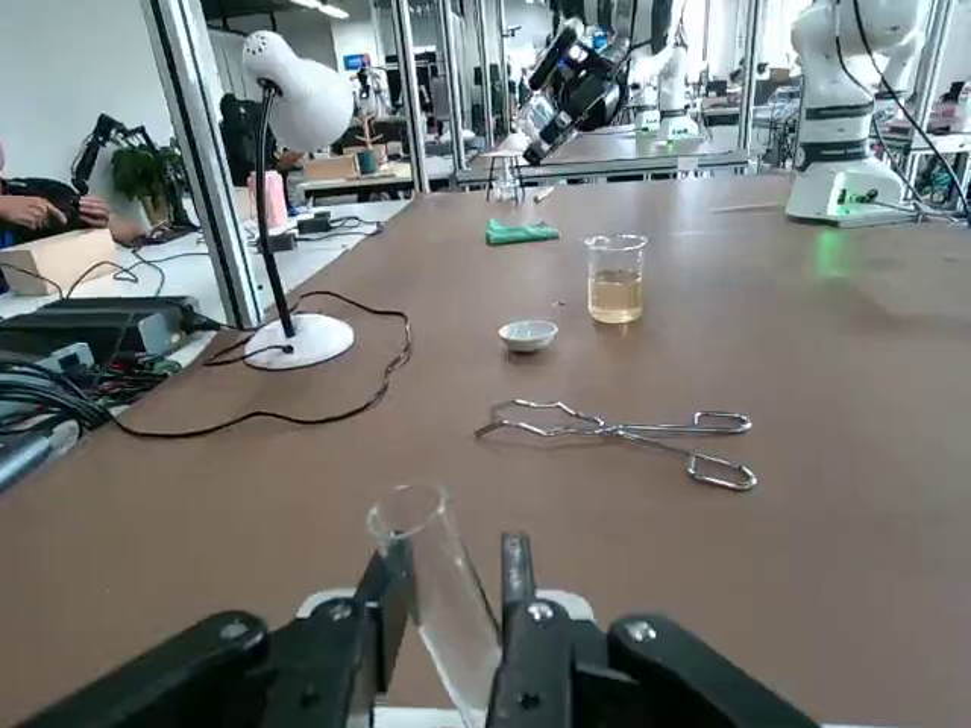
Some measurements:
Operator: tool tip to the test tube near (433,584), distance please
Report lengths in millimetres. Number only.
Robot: 22
